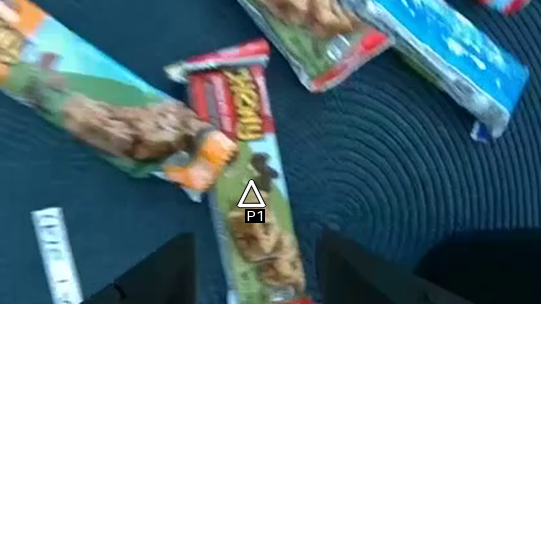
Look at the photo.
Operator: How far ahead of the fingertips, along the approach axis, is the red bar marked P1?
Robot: 0.067 m
